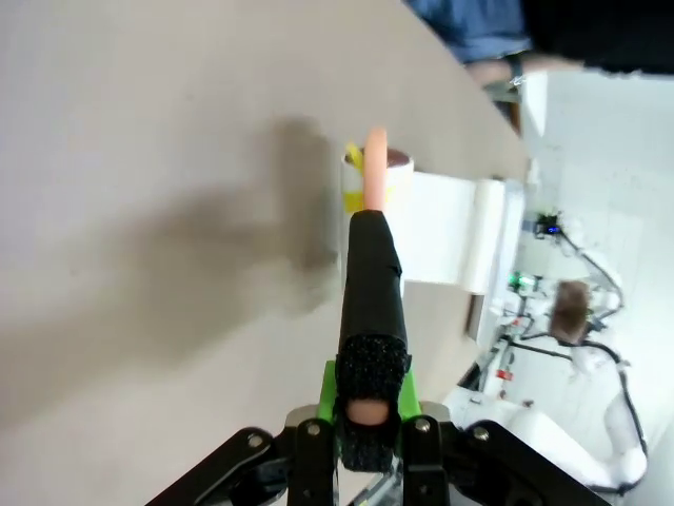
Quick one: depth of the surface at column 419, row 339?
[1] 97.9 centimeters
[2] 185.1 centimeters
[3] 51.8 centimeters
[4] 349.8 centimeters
[3]

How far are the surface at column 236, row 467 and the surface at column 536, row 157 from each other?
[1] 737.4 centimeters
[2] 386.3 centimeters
[2]

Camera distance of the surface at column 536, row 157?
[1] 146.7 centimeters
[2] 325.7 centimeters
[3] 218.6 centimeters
[2]

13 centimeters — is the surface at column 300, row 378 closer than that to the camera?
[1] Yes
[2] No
[2]

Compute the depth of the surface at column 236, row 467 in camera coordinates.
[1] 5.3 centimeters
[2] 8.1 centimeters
[2]

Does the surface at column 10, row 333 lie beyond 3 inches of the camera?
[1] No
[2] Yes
[2]

